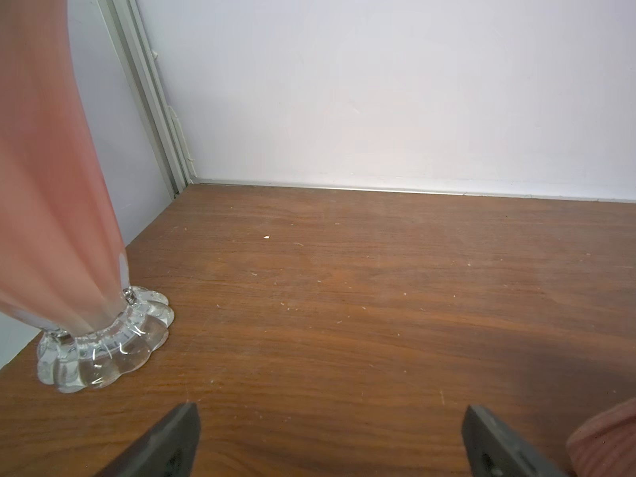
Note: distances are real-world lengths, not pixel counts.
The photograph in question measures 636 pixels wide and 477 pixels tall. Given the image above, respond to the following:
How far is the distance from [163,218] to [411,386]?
40.1cm

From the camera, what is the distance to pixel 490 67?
0.38m

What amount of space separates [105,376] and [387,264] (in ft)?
0.92

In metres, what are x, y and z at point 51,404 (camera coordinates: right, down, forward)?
(-0.208, 0.121, 0.210)

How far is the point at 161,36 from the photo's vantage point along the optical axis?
419mm

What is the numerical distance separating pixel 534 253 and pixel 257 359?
344mm

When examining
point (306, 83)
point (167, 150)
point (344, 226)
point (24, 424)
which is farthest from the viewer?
point (167, 150)

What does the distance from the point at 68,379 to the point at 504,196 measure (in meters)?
0.60

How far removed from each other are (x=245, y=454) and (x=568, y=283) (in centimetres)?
34.7

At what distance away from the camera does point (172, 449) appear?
78 millimetres

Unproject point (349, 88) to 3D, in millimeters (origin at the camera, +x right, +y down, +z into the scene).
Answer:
(51, -214, 423)

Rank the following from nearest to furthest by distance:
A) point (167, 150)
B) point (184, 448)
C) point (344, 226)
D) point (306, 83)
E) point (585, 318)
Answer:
point (184, 448) < point (585, 318) < point (344, 226) < point (306, 83) < point (167, 150)

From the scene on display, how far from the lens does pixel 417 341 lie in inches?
8.87

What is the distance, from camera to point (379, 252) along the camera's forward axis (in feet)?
1.07

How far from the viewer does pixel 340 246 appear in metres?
0.34

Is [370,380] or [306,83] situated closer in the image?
[370,380]

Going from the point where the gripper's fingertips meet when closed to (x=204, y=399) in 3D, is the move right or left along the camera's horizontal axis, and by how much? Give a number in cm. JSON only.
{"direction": "left", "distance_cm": 9.2}

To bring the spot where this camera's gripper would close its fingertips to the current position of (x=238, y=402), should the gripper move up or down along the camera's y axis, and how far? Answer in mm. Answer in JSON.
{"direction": "down", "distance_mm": 60}

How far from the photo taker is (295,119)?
1.501 ft

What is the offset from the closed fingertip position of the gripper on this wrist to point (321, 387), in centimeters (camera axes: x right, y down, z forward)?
(-0.1, 5.3, 11.0)

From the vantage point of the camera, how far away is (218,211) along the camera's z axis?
43.2 centimetres

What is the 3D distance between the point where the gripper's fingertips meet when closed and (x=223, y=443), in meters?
0.14

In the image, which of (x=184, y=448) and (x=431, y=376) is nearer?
(x=184, y=448)

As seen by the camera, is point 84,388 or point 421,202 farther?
point 421,202

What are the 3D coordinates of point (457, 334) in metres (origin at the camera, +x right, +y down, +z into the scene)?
(0.125, 0.080, 0.228)

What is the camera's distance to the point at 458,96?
403 mm

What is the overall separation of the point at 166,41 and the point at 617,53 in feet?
2.03
